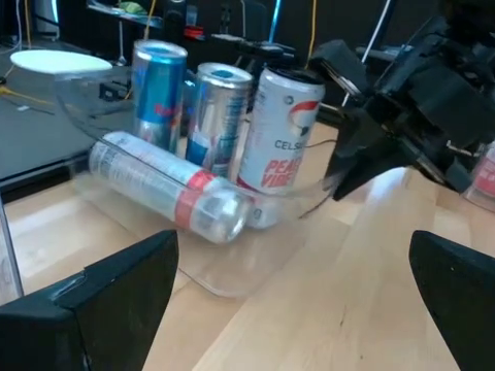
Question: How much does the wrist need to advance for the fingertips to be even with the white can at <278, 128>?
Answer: 20.0 cm.

